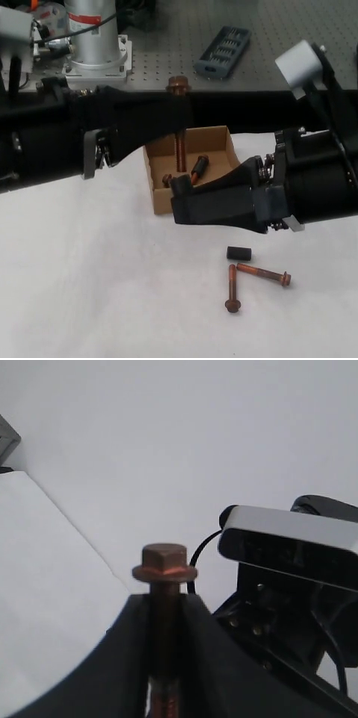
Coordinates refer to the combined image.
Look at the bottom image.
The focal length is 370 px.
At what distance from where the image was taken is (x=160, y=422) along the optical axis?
709mm

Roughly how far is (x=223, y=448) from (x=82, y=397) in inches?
12.25

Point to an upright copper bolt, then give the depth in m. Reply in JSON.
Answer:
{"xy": [165, 570], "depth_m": 0.105}

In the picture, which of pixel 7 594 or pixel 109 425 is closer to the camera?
pixel 7 594

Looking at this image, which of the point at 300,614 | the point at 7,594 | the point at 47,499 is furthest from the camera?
the point at 47,499

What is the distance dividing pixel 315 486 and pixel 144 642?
2.071 feet

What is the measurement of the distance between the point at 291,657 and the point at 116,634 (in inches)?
5.35

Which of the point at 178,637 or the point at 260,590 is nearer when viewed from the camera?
the point at 178,637

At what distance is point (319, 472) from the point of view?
65.7 centimetres

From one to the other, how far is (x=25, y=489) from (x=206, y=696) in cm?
77.4

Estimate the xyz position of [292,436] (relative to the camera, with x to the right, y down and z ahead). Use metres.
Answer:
(0.199, -0.181, 0.655)

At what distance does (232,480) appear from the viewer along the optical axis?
0.70 metres

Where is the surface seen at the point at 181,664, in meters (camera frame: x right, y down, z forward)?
(0.001, 0.035, 0.106)

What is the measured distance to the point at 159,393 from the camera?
698 mm

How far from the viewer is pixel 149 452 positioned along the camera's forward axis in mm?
727

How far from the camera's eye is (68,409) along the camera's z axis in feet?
2.48

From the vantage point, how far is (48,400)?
76.2 cm

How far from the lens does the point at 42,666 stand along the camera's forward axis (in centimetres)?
47.7
